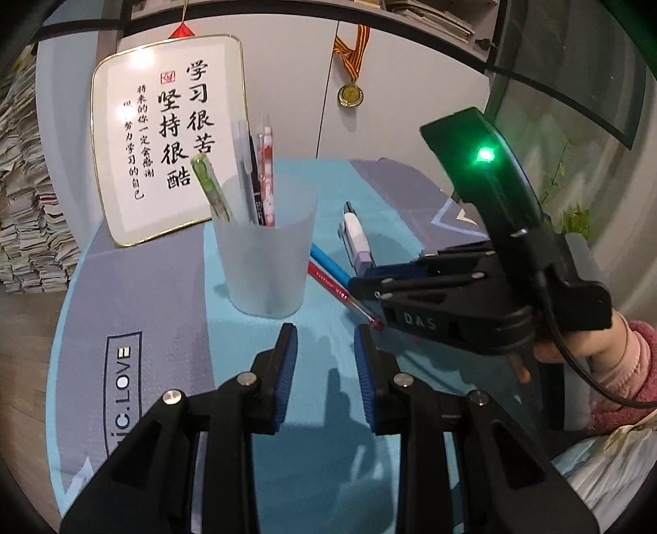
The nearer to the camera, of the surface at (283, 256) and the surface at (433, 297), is the surface at (433, 297).
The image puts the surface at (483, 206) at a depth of 8 centimeters.
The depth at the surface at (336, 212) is 32 centimeters.
